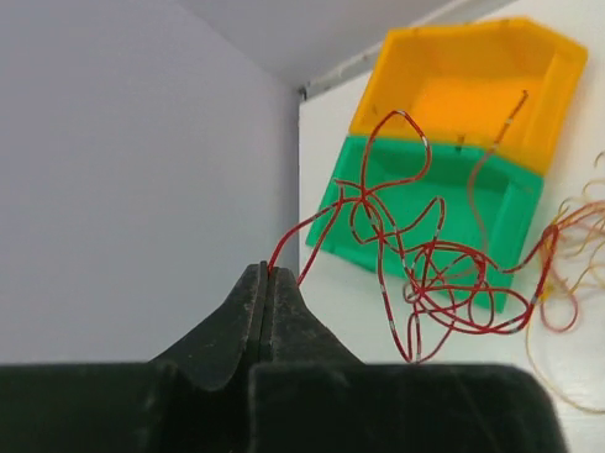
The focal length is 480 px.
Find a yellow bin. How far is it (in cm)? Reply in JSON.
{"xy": [461, 78], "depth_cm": 51.0}
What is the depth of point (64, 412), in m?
0.031
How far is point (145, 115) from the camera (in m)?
0.486
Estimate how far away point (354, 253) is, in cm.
43.7
